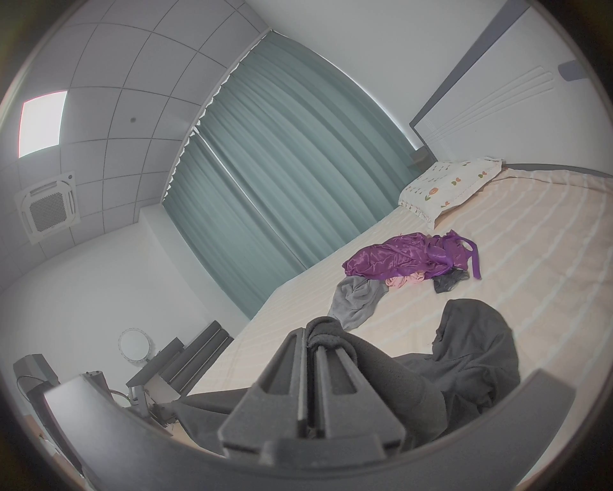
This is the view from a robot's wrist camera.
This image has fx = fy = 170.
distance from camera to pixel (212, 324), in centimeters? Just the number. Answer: 225.7
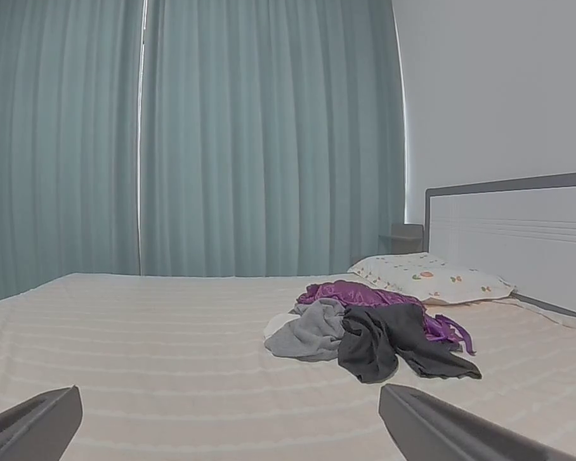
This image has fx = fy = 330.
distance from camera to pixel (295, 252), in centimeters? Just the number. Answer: 201.5
